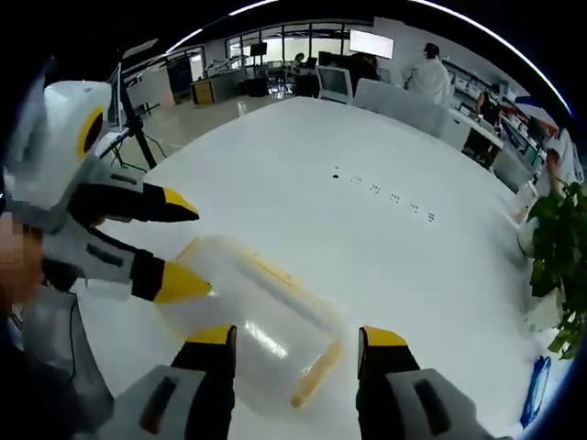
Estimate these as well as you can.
Of the yellow latch at pixel (316, 374) and the spot at pixel (249, 94), which has the smaller depth? Answer in a sentence. Weighing the yellow latch at pixel (316, 374) against the spot at pixel (249, 94) for camera distance, the nearer is the yellow latch at pixel (316, 374).
How far does the camera sit from the container at pixel (261, 316)? Answer in a sentence. The container at pixel (261, 316) sits 215 mm from the camera.
Tell me the distance from the viewpoint to the spot at pixel (361, 186). Answer in a sentence. In this image, the depth of the spot at pixel (361, 186) is roughly 355 mm.
Distance of the spot at pixel (174, 99) from the lens? Answer in a sentence. The range from the camera to the spot at pixel (174, 99) is 4040 mm.
